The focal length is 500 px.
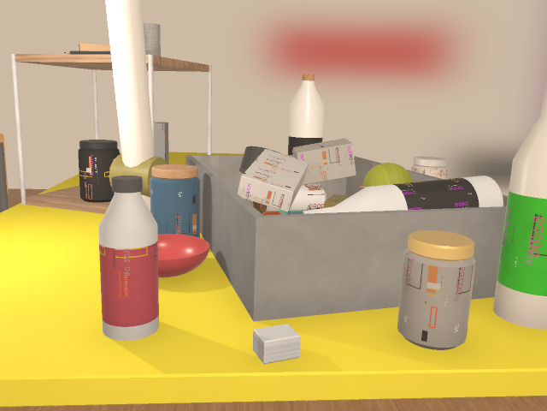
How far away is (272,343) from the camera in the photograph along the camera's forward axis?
0.47 metres

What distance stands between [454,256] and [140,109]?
0.59 m

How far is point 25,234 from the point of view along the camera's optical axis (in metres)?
0.87

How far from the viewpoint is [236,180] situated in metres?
1.13

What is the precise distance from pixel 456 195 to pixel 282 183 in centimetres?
27.2

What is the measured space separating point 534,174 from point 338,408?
1320mm

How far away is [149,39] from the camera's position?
1.10 metres

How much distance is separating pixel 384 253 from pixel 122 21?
0.56 meters

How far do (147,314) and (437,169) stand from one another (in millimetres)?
666

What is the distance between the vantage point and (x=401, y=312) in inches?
20.81

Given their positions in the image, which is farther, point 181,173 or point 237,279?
point 181,173

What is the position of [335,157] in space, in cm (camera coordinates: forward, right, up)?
(105.4, 13.1, 10.2)

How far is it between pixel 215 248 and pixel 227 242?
0.09 metres

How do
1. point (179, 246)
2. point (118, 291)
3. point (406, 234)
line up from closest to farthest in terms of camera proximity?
point (118, 291)
point (406, 234)
point (179, 246)

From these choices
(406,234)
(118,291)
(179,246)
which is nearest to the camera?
(118,291)

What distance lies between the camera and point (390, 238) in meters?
0.59

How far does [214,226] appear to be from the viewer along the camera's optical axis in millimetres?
774

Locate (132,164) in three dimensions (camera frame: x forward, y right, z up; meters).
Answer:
(0.884, -0.251, 0.072)

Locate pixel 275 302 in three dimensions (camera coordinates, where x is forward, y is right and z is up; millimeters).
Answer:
(564, 2, -110)

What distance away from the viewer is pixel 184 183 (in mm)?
780

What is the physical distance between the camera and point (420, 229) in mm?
601

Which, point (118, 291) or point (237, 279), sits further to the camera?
point (237, 279)
